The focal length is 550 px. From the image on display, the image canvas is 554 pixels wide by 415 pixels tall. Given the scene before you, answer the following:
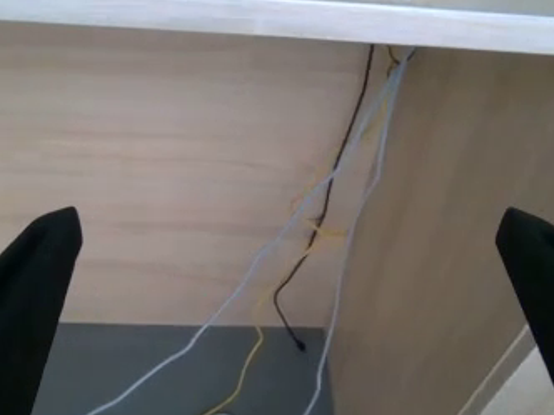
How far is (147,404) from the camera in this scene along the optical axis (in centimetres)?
106.7

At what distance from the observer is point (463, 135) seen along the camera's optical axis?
0.616m

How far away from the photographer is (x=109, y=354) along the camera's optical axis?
1.129m

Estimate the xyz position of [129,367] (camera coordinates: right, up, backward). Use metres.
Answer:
(-0.310, -0.338, -1.114)

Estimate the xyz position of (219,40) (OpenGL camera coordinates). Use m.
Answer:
(-0.083, 0.233, -0.794)

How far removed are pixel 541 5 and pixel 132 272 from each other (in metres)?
0.946

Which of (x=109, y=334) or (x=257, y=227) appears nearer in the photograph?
(x=257, y=227)

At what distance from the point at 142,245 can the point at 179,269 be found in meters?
0.093

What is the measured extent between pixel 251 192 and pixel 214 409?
0.455m

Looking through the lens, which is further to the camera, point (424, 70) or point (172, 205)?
point (172, 205)

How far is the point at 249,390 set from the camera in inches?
43.70

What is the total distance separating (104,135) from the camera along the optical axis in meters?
0.874

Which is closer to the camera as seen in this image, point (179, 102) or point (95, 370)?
point (179, 102)

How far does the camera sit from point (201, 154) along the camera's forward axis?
35.71 inches

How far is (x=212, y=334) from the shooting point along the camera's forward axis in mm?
1184

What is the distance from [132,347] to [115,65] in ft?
2.024

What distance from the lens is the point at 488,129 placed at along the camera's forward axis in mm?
566

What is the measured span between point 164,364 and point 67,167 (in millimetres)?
468

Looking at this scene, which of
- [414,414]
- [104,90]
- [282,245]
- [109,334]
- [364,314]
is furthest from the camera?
[109,334]

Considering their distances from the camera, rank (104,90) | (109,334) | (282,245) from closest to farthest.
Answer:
(104,90) → (282,245) → (109,334)

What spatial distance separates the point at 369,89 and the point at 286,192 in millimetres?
239

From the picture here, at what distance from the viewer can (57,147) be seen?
2.899 ft

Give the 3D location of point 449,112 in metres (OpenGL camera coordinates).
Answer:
(0.198, 0.107, -0.653)
